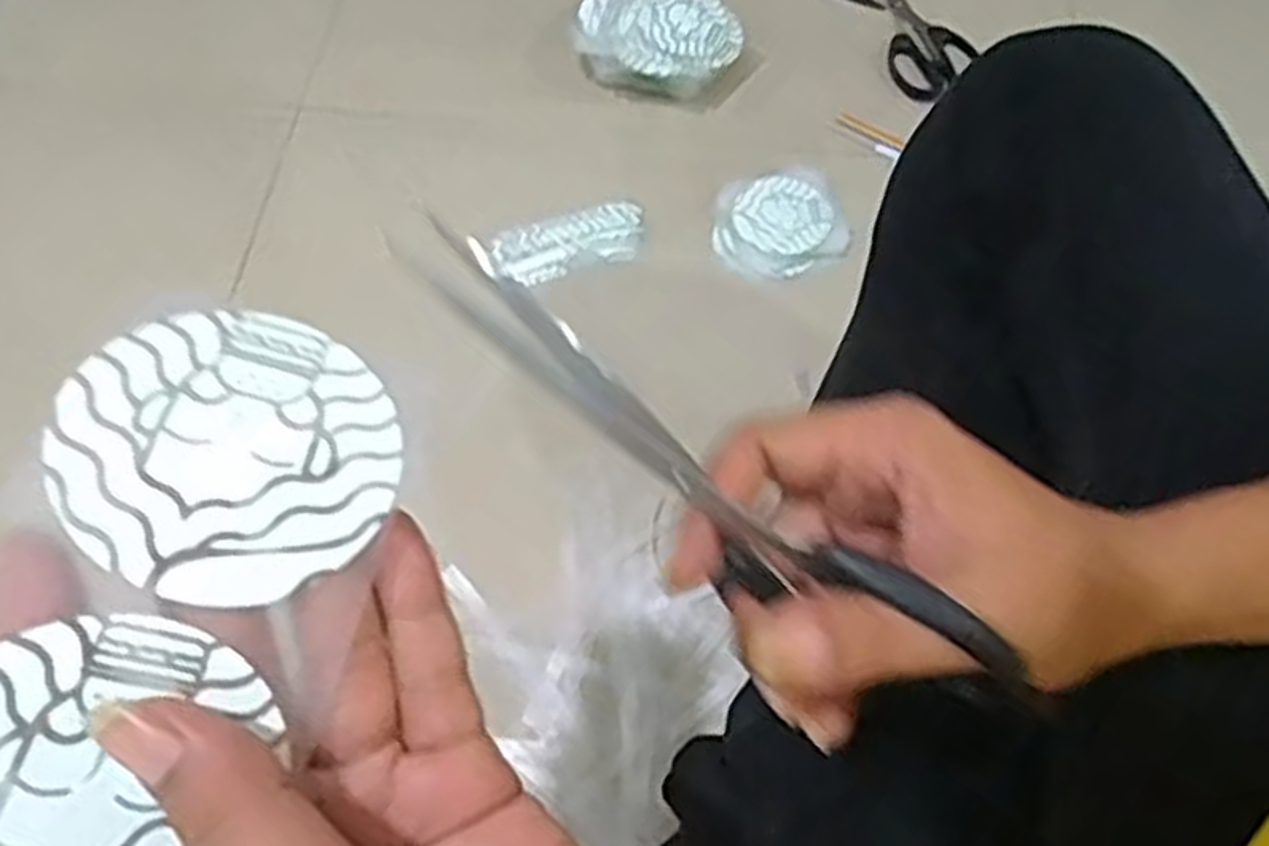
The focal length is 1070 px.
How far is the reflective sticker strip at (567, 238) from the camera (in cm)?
75.4
